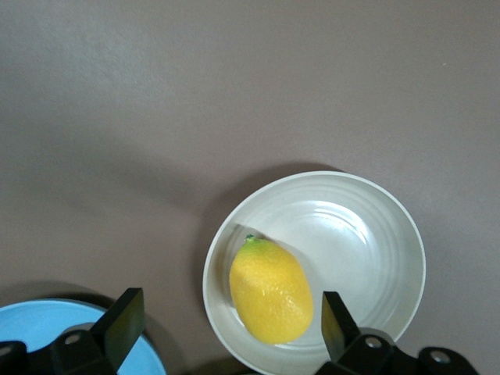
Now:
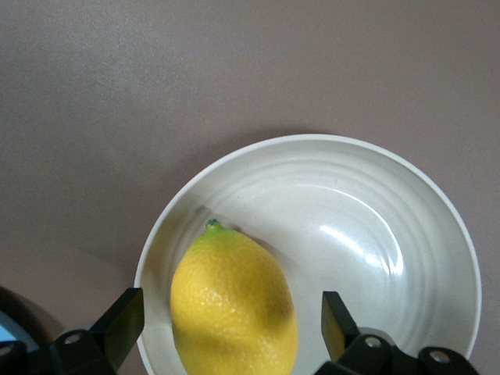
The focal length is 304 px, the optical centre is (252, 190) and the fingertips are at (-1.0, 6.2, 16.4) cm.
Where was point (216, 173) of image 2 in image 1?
[247, 204]
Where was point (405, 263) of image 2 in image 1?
[377, 242]
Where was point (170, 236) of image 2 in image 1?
[219, 247]
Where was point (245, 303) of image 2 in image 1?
[281, 286]
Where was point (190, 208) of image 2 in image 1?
[230, 227]
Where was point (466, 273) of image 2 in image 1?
[416, 250]
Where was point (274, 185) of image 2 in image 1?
[284, 203]
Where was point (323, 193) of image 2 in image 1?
[317, 205]
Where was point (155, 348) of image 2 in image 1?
[219, 321]
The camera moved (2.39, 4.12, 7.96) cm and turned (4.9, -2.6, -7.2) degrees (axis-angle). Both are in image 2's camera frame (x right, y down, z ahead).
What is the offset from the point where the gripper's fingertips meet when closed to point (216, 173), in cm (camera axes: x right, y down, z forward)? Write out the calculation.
Match in image 1: (247, 204)
Lens distortion: small
With the camera's turn undone = (247, 204) rotated by (-4.9, 2.6, 7.2) degrees = (257, 230)
Parallax in y = 230 − 173 = 57 px
Pixels from centre = 230 − 190 = 40 px
Depth = (focal length × move down − pixels from centre × move ahead) / parallax = (304 × 4.12 − 40 × 7.96) / 57 = (1252.48 − 318.4) / 57 = 934.08 / 57 = 16.4 cm
Right of the camera = (x − centre x) × depth / focal length = (216 − 252) × 16.4 / 304 = -1.9 cm
Down from the camera = (y − centre y) × depth / focal length = (173 − 190) × 16.4 / 304 = -0.9 cm
Offset = (right, down, depth) − fingertips = (-1.9, -0.9, 16.4) − (-1.0, 6.2, 16.4) = (-0.9, -7.1, 0.0) cm
Between the fingers? no
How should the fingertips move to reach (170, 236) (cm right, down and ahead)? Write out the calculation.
Match in image 1: (219, 247)
Lens distortion: small
With the camera's turn undone = (219, 247) rotated by (-4.9, 2.6, 7.2) degrees = (224, 270)
Parallax in x = 224 − 170 = 54 px
Pixels from centre = 224 − 252 = -28 px
Depth = (focal length × move right − pixels from centre × move ahead) / parallax = (304 × 2.39 − (-28) × 7.96) / 54 = (726.56 − (-222.88)) / 54 = 949.44 / 54 = 17.6 cm
Right of the camera = (x − centre x) × depth / focal length = (170 − 252) × 17.6 / 304 = -4.7 cm
Down from the camera = (y − centre y) × depth / focal length = (236 − 190) × 17.6 / 304 = 2.7 cm
Offset = (right, down, depth) − fingertips = (-4.7, 2.7, 17.6) − (-1.0, 6.2, 16.4) = (-3.7, -3.5, 1.2) cm
Between the fingers? no
